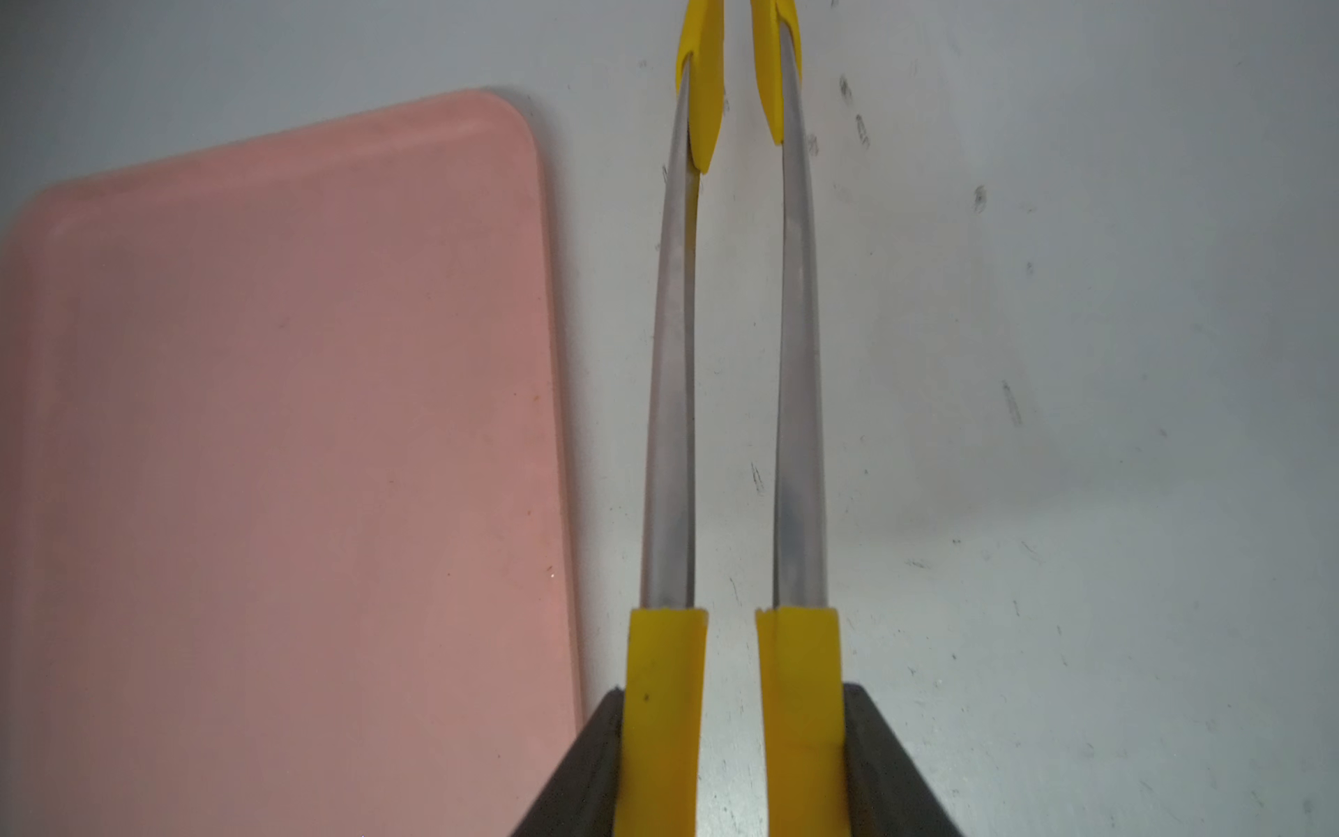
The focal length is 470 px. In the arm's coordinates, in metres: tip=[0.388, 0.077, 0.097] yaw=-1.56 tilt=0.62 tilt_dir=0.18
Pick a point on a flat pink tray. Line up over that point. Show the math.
Flat pink tray: at (291, 435)
Where the gripper would land: (719, 704)
Offset right in the image ≈ -0.193 m
Offset up in the image ≈ 0.063 m
Image right, in the arm's axes = (cos(yaw), sin(yaw)) = (cos(-1.56), sin(-1.56)) = (0.011, -1.000)
Image up, in the arm's axes = (-sin(yaw), cos(yaw)) = (1.000, 0.011)
Move = offset right × image right + offset up × image up = -0.193 × (0.011, -1.000) + 0.063 × (1.000, 0.011) = (0.061, 0.194) m
Target = tip + move = (0.388, 0.077) + (0.061, 0.194) = (0.449, 0.271) m
Distance to move = √(0.061² + 0.194²) = 0.203 m
Lined up before moving (within 0.02 m)? 0.203 ≥ 0.02, so no
